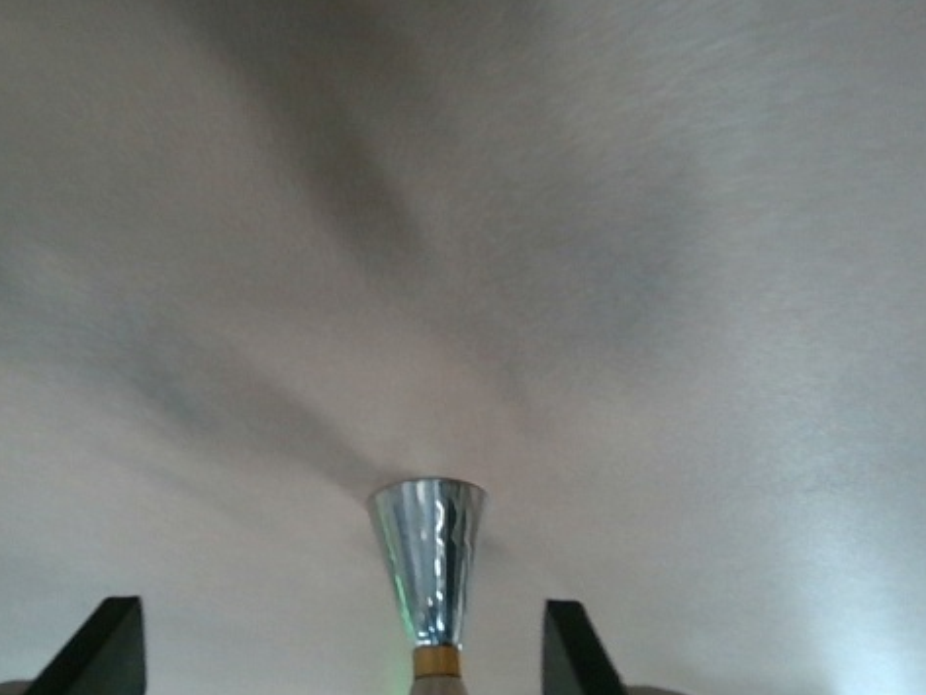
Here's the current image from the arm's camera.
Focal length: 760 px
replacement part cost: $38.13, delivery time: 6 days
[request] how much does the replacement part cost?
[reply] $38.13
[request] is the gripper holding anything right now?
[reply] no, it doesn't look like it's gripping anything, though a shiny metal cone-shaped thing sits between its fingers.
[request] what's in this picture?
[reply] a shiny silver cone-shaped cup with a gold-coloured band lies on a plain greyish surface, with two dark gripper fingers at the bottom edge.
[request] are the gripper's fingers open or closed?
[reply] the gripper is open, with its two fingers spread apart.
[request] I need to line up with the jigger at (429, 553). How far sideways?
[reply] 23 mm to the right, roughly.
